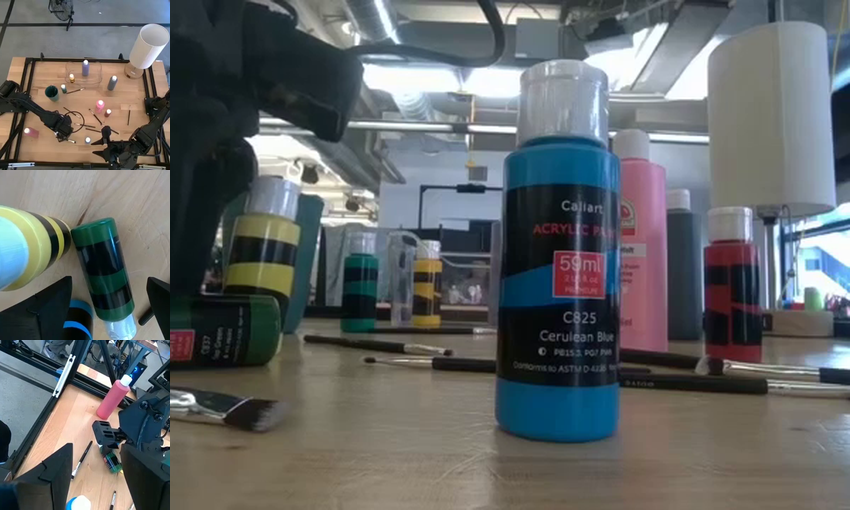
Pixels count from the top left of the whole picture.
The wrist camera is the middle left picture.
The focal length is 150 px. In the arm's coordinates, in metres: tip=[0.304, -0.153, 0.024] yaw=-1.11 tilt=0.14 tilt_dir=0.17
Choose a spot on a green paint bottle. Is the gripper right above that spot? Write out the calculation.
Green paint bottle: pixel (104, 272)
Where the gripper would land: (109, 283)
Error right in the picture ≈ -0.004 m
Error up in the picture ≈ 0.008 m
Picture right, in the arm's axes = (cos(yaw), sin(yaw)) = (cos(-1.11), sin(-1.11)) = (0.445, -0.896)
Picture up, in the arm's axes = (-sin(yaw), cos(yaw)) = (0.896, 0.445)
Move = error right × picture right + error up × picture up = -0.004 × (0.445, -0.896) + 0.008 × (0.896, 0.445) = (0.005, 0.007) m
Target = tip + move = (0.304, -0.153) + (0.005, 0.007) = (0.309, -0.146) m
Length of the move = √(0.005² + 0.007²) = 0.009 m
Lined up (within 0.02 m)? 0.009 < 0.02, so yes
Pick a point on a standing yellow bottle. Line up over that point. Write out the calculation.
Standing yellow bottle: pixel (25, 252)
Where the gripper would land: (109, 283)
Error right in the picture ≈ -0.038 m
Error up in the picture ≈ 0.031 m
Picture right, in the arm's axes = (cos(yaw), sin(yaw)) = (cos(-1.11), sin(-1.11)) = (0.445, -0.896)
Picture up, in the arm's axes = (-sin(yaw), cos(yaw)) = (0.896, 0.445)
Move = error right × picture right + error up × picture up = -0.038 × (0.445, -0.896) + 0.031 × (0.896, 0.445) = (0.011, 0.048) m
Target = tip + move = (0.304, -0.153) + (0.011, 0.048) = (0.315, -0.105) m
Length of the move = √(0.011² + 0.048²) = 0.049 m
Already lined up (within 0.02 m)? 0.049 ≥ 0.02, so no
